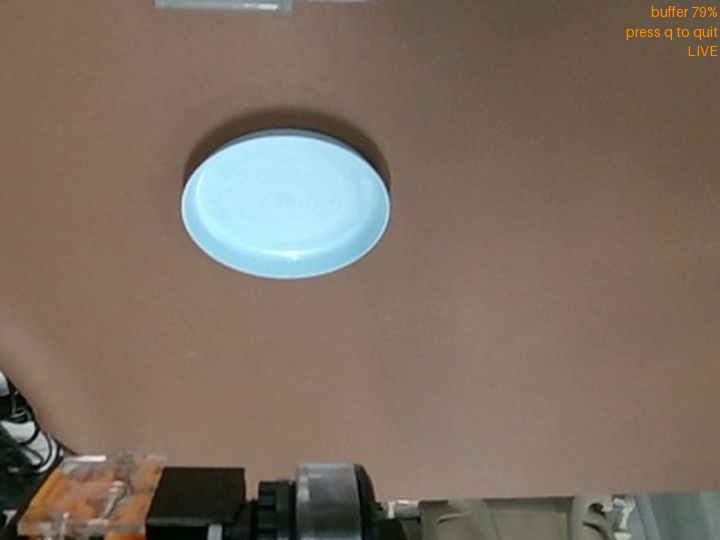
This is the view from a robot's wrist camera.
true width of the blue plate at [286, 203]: 18.6 centimetres
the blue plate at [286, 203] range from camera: 68.3 centimetres
